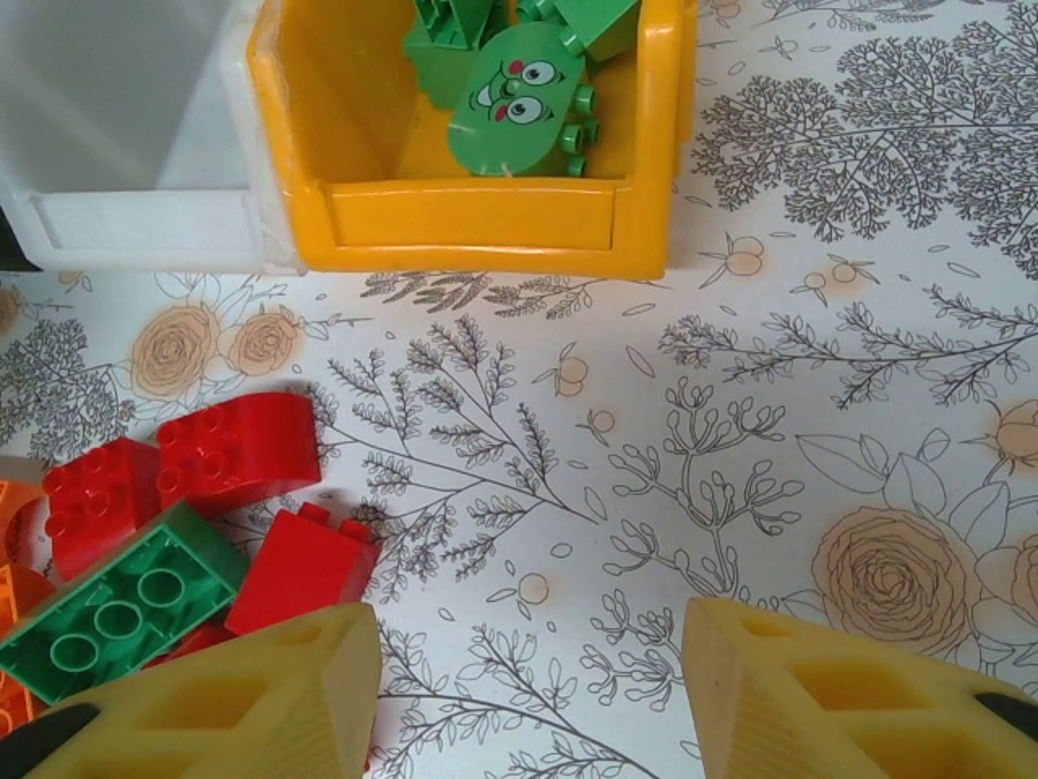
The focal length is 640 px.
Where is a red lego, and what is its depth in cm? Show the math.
Position in the image: (239, 453)
Edge pixels: (221, 404), (252, 502)
Size in pixels = √((252 − 221)² + (502 − 404)²) = 103 px
Real size ≈ 3.4 cm
Depth = focal length × real size / size in pixels = 640 × 3.4 / 103 = 21.1 cm
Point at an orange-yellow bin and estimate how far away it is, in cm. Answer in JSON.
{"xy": [380, 198], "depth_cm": 19.3}
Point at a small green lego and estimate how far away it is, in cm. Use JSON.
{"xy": [600, 25], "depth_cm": 19.4}
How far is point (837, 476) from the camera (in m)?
0.178
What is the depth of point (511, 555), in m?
0.191
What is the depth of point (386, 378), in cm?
22.3
